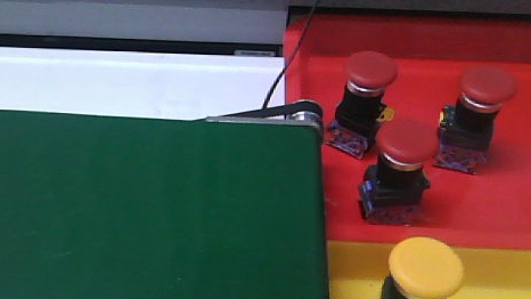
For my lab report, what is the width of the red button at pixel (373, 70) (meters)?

Best guess: 0.035 m.

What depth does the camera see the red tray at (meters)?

It's roughly 0.417 m from the lens.

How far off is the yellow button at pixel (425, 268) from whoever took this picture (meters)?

Depth: 0.293 m.

